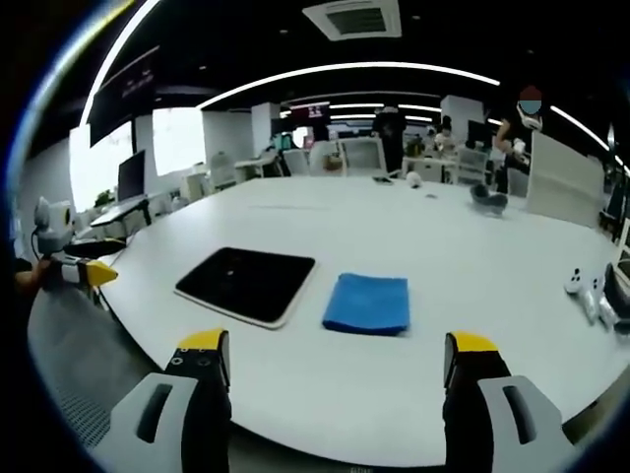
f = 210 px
> quick q: the white table at pixel 472,255 farther from cam than the blue cloth at pixel 368,303? (yes/no)
yes
> how far is it the white table at pixel 472,255 to the blue cloth at pixel 368,303
Answer in a sentence.
The blue cloth at pixel 368,303 lies at a distance from the white table at pixel 472,255 of about 27 cm.
> Distance from the surface at 201,104 to the surface at 195,236? Answer in a sentence.
From the surface at 195,236 to the surface at 201,104 it is 608 cm.
> how about the surface at 307,310, is it farther than 18 cm from the camera
(yes/no)
yes
> Give an estimate of the distance between the surface at 307,310 and the surface at 370,343. Answer in a sentence.
Measured point to point, the surface at 307,310 and the surface at 370,343 are 9 cm apart.
